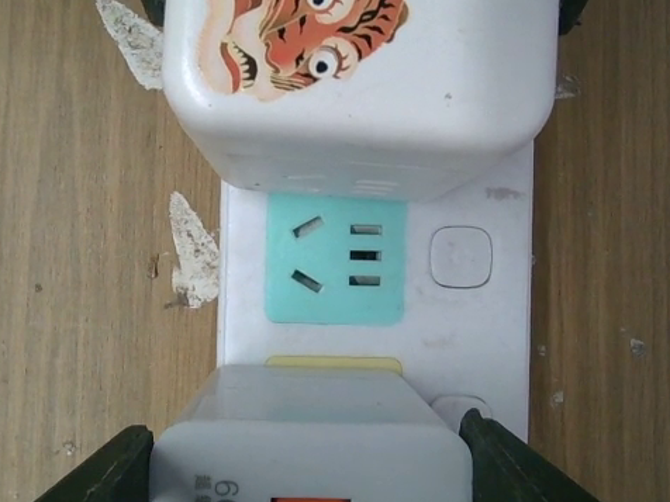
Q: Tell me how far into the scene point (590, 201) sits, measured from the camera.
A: That's 17 centimeters.
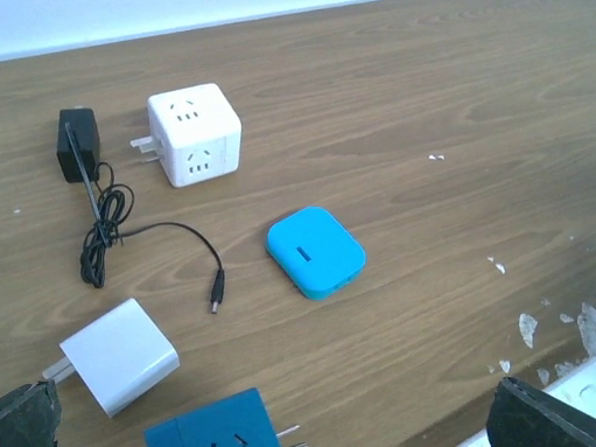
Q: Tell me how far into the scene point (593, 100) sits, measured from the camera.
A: That's 55 centimeters.
